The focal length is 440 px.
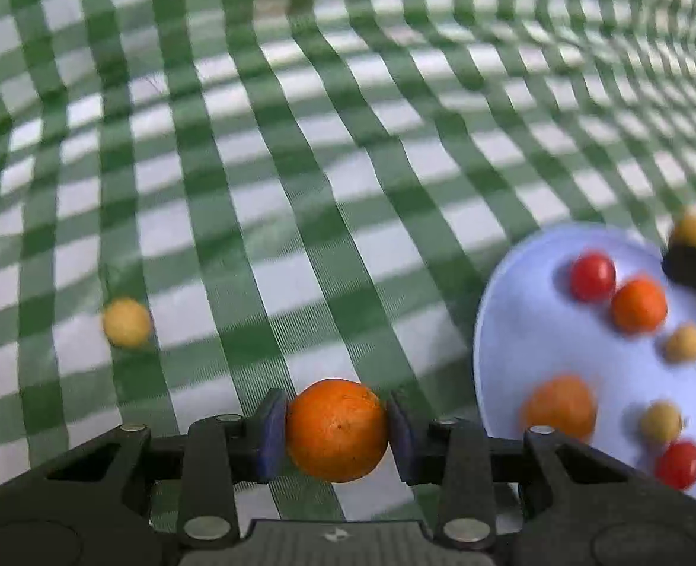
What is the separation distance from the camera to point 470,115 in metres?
0.325

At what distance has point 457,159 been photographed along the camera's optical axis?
29.6cm

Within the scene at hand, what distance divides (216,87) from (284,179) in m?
0.126

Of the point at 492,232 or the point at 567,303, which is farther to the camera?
the point at 492,232

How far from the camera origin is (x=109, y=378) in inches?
7.84

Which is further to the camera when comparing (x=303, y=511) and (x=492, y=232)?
(x=492, y=232)

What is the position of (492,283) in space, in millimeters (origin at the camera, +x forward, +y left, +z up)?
(216, -74, 0)

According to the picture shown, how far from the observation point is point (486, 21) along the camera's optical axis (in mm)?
417

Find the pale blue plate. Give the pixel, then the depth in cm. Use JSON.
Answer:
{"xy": [505, 323], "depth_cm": 22.4}

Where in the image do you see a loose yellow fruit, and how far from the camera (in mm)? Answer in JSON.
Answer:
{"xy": [127, 321], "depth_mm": 200}

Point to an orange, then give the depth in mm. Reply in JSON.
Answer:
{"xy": [337, 437], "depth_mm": 132}

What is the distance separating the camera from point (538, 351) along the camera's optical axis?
0.224 meters

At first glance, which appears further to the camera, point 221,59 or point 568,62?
point 568,62

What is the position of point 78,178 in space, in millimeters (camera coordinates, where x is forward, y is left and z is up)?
(267, 193, 76)

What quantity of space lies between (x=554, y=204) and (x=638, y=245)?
0.067 meters

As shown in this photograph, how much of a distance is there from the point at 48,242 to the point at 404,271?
8.90 inches

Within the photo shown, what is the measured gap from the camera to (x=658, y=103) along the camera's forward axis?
39.5cm

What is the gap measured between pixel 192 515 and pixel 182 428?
145 mm

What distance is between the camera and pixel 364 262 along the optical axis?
0.820 ft

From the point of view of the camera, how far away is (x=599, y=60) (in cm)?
38.9
